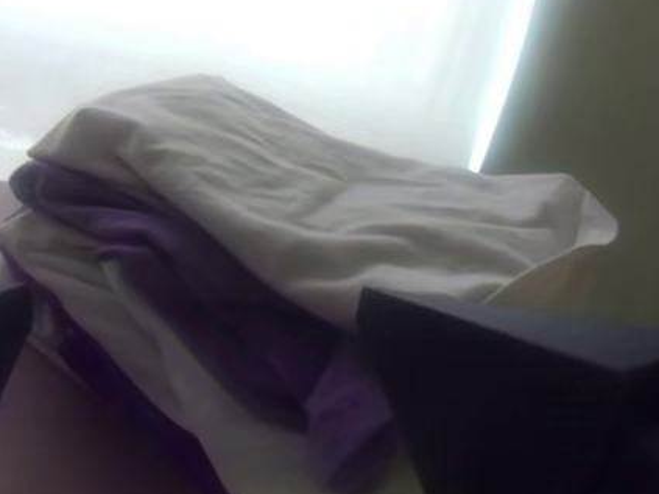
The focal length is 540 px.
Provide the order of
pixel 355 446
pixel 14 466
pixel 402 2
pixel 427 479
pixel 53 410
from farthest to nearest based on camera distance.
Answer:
pixel 402 2 → pixel 53 410 → pixel 14 466 → pixel 355 446 → pixel 427 479

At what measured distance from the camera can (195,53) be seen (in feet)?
2.040

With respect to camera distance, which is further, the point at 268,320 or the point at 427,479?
the point at 268,320

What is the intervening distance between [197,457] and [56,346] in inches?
4.53

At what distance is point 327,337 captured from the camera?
209 mm

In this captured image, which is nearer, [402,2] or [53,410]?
[53,410]

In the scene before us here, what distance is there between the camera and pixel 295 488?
18.5 cm

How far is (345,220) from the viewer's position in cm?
23.3

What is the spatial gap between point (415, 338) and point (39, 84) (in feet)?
2.077

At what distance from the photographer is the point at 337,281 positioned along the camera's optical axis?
19.9cm

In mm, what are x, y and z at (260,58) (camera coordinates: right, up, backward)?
(-83, 241, -653)

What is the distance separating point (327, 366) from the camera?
0.659ft

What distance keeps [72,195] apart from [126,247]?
0.057m

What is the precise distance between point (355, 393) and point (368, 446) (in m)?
0.020

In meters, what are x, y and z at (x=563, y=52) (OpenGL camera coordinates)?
(0.406, 0.298, -0.793)

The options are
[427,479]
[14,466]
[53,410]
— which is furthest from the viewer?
[53,410]

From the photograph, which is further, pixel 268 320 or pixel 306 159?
pixel 306 159

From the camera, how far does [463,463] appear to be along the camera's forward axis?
0.256 ft

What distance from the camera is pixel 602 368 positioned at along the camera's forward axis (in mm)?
53

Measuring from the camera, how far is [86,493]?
0.219 meters

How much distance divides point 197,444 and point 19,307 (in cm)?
14.9

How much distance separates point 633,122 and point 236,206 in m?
0.735

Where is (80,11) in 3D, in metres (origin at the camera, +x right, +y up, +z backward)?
(-0.295, 0.284, -0.551)
